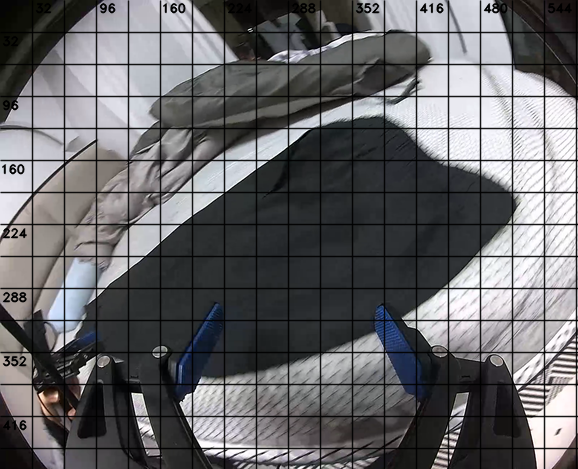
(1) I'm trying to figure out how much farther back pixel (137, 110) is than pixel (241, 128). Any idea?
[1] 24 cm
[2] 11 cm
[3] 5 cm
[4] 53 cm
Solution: [4] 53 cm
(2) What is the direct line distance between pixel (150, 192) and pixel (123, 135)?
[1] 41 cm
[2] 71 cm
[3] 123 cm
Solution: [3] 123 cm
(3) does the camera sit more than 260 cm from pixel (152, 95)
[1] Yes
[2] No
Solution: [2] No
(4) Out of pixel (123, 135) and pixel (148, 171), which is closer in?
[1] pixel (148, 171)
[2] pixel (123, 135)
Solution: [1] pixel (148, 171)
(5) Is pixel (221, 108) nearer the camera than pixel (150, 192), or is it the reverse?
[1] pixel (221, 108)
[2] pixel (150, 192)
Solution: [1] pixel (221, 108)
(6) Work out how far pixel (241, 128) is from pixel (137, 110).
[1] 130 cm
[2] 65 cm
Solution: [1] 130 cm
